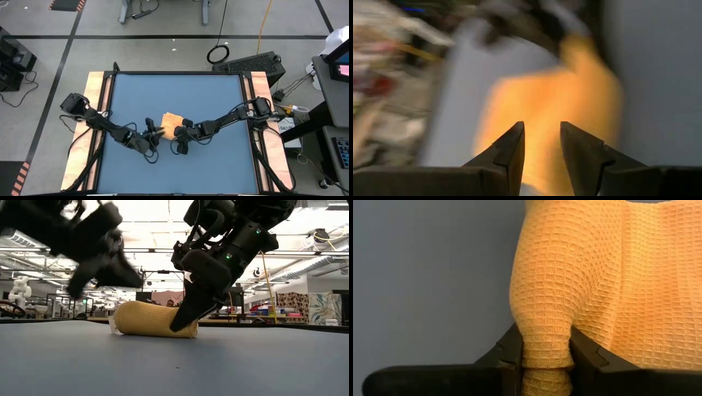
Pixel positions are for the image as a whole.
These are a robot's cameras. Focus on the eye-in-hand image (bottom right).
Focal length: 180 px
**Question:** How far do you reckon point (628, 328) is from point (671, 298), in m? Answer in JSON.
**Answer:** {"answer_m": 0.036}

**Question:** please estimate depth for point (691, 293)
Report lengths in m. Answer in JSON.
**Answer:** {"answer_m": 0.117}

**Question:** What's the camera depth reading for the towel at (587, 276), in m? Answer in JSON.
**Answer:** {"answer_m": 0.095}

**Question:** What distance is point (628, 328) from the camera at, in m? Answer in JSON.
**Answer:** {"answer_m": 0.118}

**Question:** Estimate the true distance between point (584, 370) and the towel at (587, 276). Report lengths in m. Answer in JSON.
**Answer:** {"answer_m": 0.049}

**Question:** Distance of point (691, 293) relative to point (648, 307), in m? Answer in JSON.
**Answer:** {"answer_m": 0.029}

